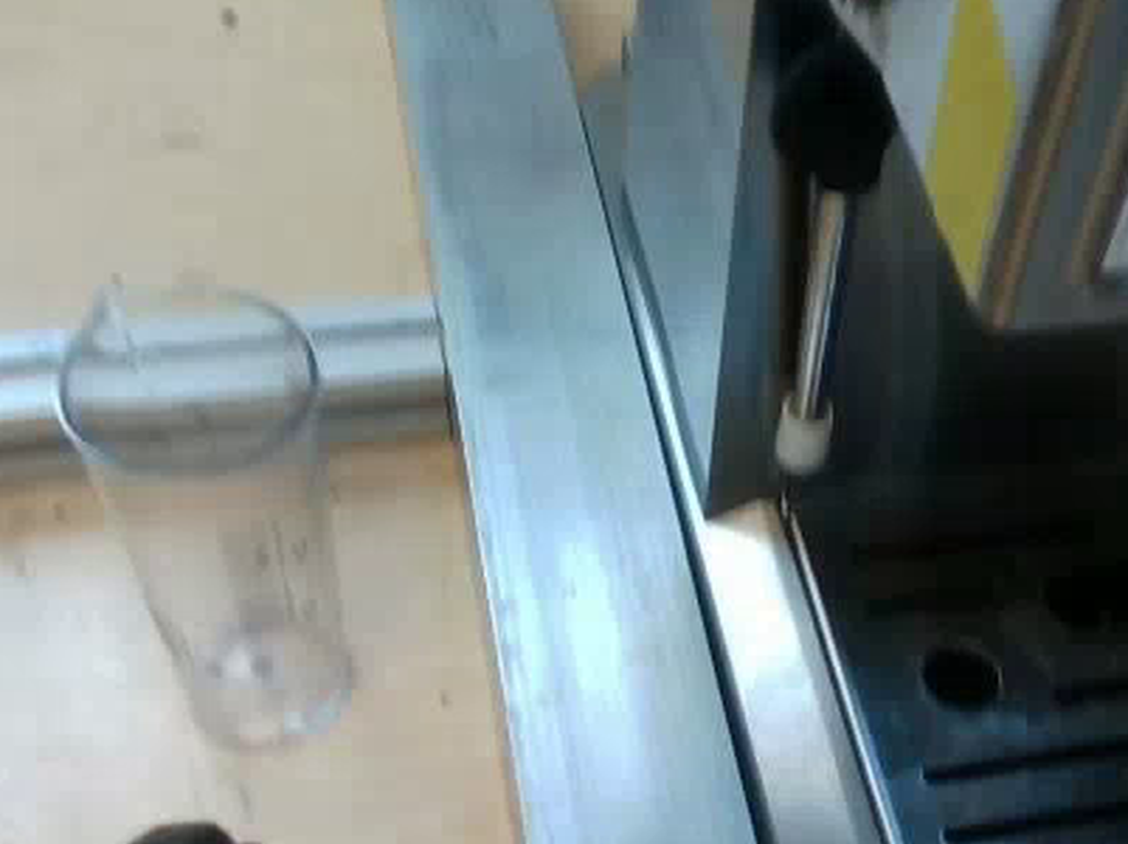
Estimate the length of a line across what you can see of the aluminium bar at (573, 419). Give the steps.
Real size ≈ 4.9 cm
Edges: (462, 437), (651, 408)
Size in the image = √((651 − 462)² + (437 − 408)²) = 191 px
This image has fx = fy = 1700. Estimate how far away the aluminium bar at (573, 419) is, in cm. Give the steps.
Depth = focal length × real size ÷ size in the image = 1700 × 4.9 ÷ 191 = 43.6 cm
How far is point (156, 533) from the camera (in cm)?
36.2
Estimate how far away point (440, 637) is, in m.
0.46
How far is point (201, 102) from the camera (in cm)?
56.6
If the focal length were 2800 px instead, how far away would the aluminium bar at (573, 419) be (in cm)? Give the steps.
Depth = focal length × real size ÷ size in the image = 2800 × 4.9 ÷ 191 = 71.8 cm
